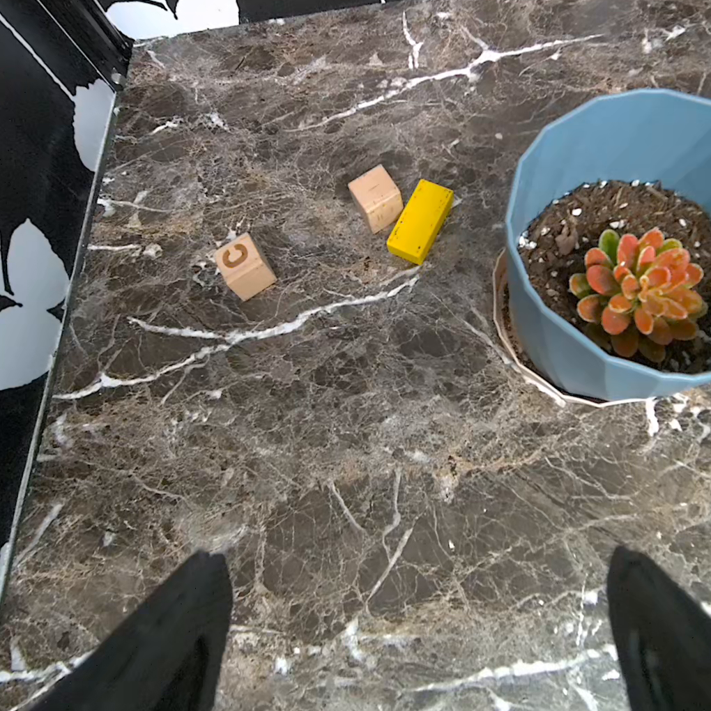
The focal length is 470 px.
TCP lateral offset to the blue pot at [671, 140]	135 mm to the right
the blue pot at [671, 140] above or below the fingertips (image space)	above
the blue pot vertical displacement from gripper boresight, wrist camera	49 mm up
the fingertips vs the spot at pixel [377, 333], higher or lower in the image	lower
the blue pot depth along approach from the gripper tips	197 mm
